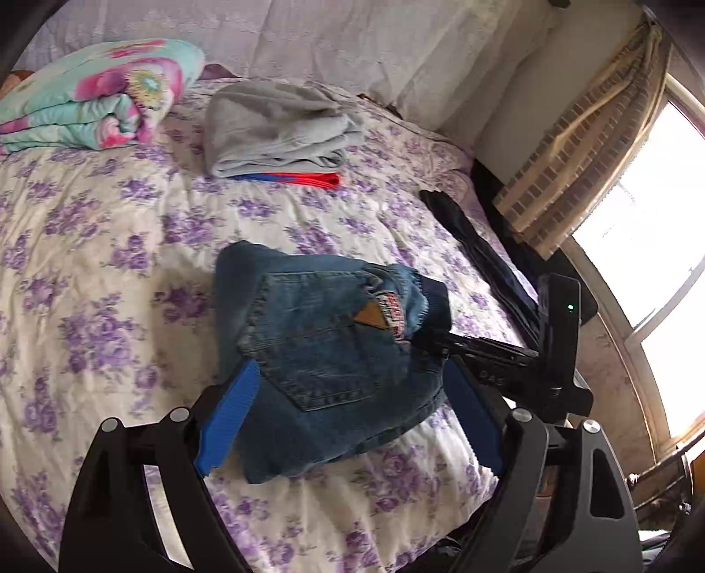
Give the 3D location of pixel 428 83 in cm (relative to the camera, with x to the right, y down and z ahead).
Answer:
(25.4, -66.4, 66.1)

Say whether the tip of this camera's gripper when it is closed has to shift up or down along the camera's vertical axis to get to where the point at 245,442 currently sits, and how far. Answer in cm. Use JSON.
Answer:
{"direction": "down", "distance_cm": 6.0}

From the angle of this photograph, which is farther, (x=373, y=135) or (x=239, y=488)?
(x=373, y=135)

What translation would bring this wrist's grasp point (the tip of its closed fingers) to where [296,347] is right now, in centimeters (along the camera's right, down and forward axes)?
(-3.5, 0.3, 4.3)

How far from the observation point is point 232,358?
0.16 m

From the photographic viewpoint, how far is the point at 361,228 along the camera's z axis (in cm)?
41.1

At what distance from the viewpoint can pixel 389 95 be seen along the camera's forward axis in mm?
683

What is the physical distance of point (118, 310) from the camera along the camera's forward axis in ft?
0.50

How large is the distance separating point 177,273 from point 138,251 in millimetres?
47

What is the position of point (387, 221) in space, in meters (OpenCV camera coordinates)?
(0.068, -0.126, 0.487)

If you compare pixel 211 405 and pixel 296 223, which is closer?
pixel 211 405

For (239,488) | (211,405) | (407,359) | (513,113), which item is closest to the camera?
(211,405)

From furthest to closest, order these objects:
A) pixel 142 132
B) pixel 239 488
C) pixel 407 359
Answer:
pixel 142 132
pixel 407 359
pixel 239 488

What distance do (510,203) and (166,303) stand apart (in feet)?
3.11

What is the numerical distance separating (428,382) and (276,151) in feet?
1.10

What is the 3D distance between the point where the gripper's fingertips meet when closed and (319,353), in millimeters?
51

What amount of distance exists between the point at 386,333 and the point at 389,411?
0.06 m

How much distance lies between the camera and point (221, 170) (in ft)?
1.04

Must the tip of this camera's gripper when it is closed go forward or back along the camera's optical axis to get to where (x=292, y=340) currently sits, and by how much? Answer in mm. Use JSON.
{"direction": "forward", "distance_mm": 45}

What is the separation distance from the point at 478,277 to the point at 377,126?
1.667 feet

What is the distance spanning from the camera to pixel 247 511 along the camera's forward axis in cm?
12.6

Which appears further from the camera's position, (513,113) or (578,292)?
(513,113)

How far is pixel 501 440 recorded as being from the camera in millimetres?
62

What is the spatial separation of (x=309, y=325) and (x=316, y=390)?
0.04m

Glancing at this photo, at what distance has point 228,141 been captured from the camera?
0.976ft

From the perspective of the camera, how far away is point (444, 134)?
87.5 cm

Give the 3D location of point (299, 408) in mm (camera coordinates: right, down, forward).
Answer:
(-31, 72, 152)
